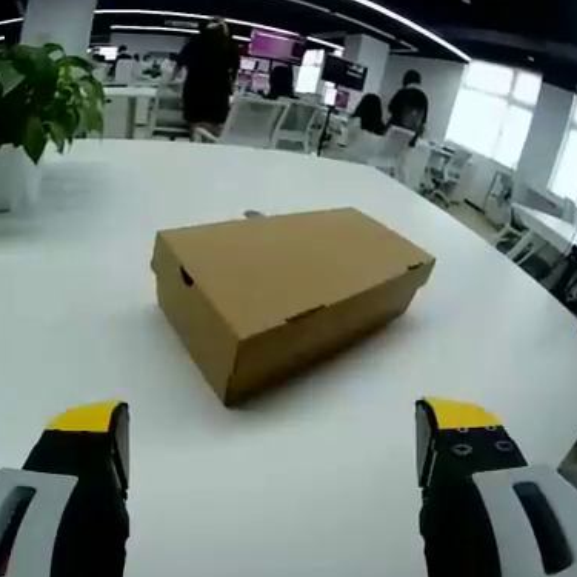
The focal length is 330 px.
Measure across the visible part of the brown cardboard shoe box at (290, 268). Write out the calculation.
True size ≈ 16.0 cm
Endpoints: (263, 217), (333, 351)
Apparent size = √((333 − 263)² + (351 − 217)²) = 151 px
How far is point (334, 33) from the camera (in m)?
5.723
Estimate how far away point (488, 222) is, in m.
4.094
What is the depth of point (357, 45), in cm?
545.7
